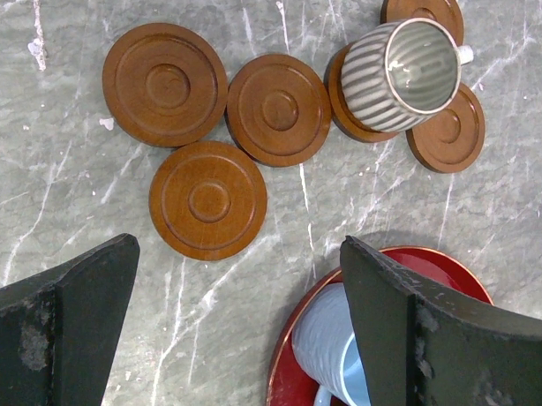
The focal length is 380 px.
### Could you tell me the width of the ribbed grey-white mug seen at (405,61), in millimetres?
99

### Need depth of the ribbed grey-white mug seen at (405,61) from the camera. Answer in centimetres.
37.6

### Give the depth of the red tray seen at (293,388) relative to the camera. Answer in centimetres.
37.3

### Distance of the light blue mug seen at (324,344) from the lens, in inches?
12.8

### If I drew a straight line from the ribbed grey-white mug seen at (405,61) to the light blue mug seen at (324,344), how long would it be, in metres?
0.281

